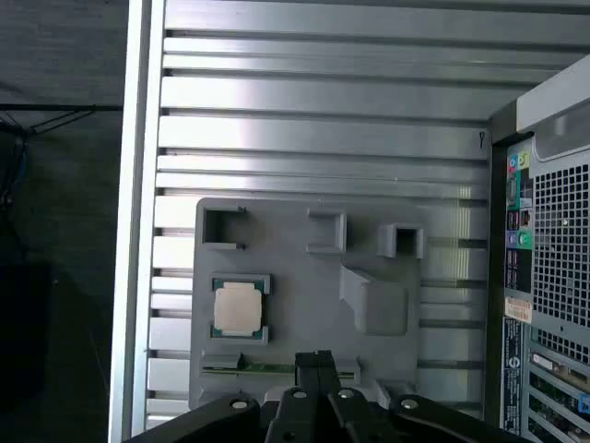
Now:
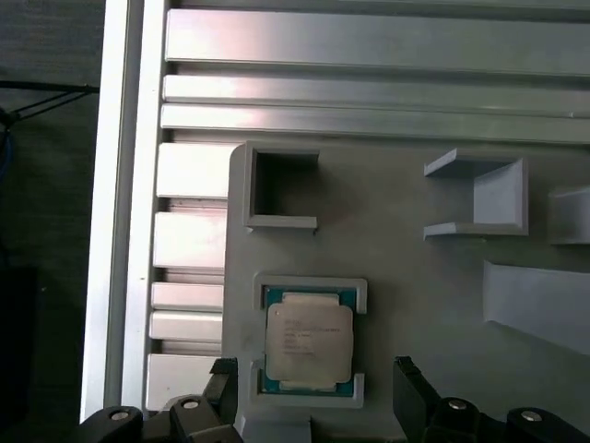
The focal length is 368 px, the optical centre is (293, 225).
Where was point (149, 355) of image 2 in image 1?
[151, 318]
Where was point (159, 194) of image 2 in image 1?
[155, 226]
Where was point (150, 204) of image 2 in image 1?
[151, 232]
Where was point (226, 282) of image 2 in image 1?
[194, 277]
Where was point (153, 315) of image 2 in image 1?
[153, 295]
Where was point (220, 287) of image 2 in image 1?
[191, 279]
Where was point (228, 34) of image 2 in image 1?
[196, 131]
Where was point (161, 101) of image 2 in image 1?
[157, 171]
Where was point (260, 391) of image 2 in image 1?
[211, 336]
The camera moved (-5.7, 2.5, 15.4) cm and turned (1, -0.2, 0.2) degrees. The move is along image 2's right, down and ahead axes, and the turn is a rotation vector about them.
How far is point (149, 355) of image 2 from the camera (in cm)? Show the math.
Match in image 1: (151, 318)
Lens distortion: small
Corrected for the turn = (151, 318) rotated by (-1, 0.2, -0.2) degrees = (152, 325)
Shift in y = 325 - 355 = -30 px
Pixels from centre = 325 - 225 = 100 px
Depth = (focal length * move down - pixels from centre * move ahead) / shift = (368 * 2.5 - 100 * 15.4) / (-30) = (920 - 1540) / (-30) = -620 / (-30) = 20.7 cm
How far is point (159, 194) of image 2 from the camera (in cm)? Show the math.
Match in image 1: (155, 226)
Lens distortion: small
Corrected for the turn = (155, 226) rotated by (-1, 0.2, -0.2) degrees = (156, 233)
Shift in y = 233 - 194 = 39 px
Pixels from centre = 233 - 225 = 8 px
Depth = (focal length * move down - pixels from centre * move ahead) / shift = (368 * 2.5 - 8 * 15.4) / 39 = (920 - 123.2) / 39 = 796.8 / 39 = 20.4 cm
